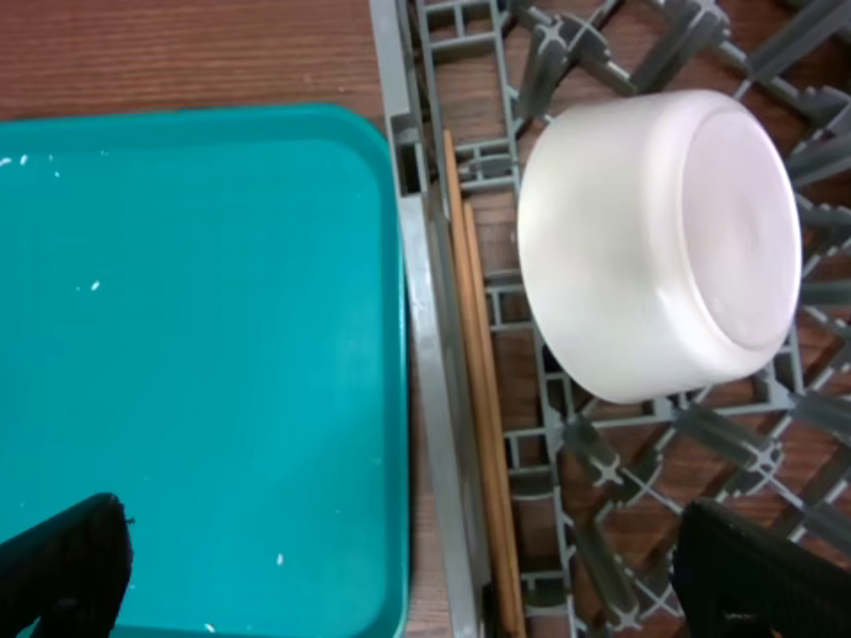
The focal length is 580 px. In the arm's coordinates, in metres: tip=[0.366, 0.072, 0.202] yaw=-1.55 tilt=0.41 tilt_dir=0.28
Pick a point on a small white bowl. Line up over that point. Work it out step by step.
Small white bowl: at (660, 227)
Where the gripper would land: (437, 406)
Offset right in the image ≈ 0.067 m
Offset up in the image ≈ 0.060 m
Image right, in the arm's axes = (cos(yaw), sin(yaw)) = (cos(-1.55), sin(-1.55)) = (0.021, -1.000)
Image up, in the arm's axes = (-sin(yaw), cos(yaw)) = (1.000, 0.021)
Move = offset right × image right + offset up × image up = 0.067 × (0.021, -1.000) + 0.060 × (1.000, 0.021) = (0.061, -0.066) m
New position = tip + move = (0.366, 0.072) + (0.061, -0.066) = (0.427, 0.006) m
Length of the move = √(0.061² + (-0.066)²) = 0.090 m
Lined up already (within 0.02 m)? 0.090 ≥ 0.02, so no
